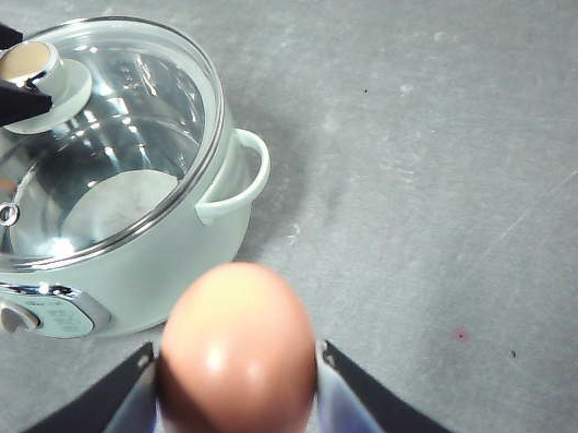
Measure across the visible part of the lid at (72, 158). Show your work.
Real size: about 14.5 cm
Edge pixels: (16, 48), (117, 246)
Size in pixels = sqrt((117 - 16)^2 + (246 - 48)^2) = 222 px
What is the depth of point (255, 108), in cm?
53.1
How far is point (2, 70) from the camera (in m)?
0.311
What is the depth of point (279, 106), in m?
0.527
